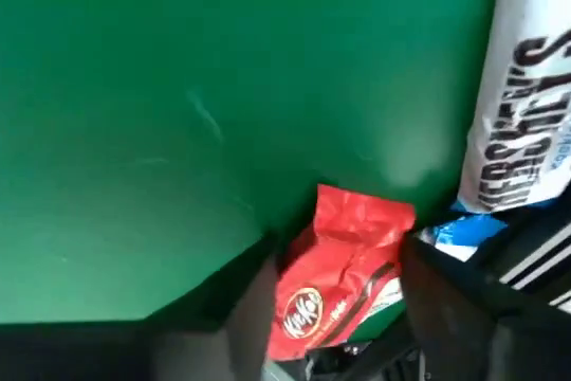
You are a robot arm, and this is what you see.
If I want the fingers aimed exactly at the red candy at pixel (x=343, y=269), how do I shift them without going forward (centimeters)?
0.1 centimeters to the left; 0.6 centimeters down
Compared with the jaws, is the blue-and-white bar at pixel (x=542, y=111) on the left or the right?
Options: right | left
right
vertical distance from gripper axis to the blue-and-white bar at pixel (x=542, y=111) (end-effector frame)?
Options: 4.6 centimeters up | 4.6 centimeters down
4.6 centimeters up
